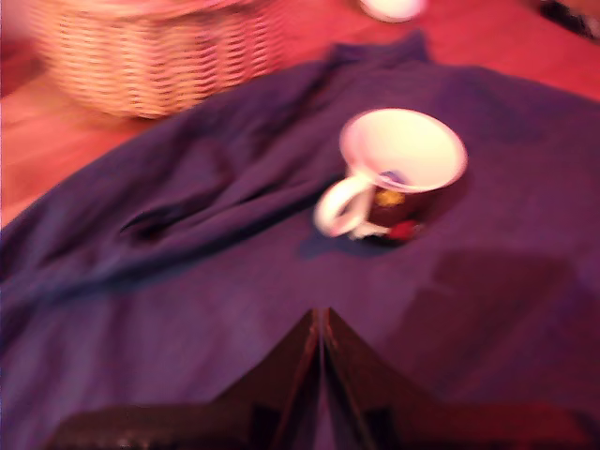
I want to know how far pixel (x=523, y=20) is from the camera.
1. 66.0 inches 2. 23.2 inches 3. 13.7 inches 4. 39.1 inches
2
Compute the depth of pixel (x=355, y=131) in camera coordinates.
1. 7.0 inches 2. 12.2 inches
2
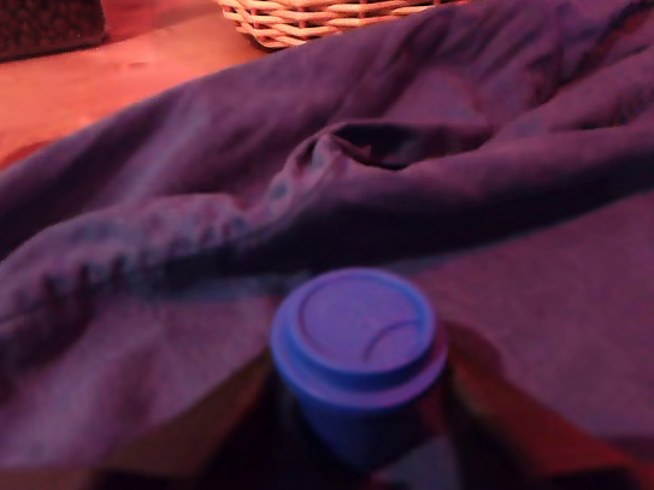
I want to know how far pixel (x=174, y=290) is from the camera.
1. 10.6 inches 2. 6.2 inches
2
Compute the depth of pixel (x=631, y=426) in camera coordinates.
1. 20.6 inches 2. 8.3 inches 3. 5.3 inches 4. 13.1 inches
3
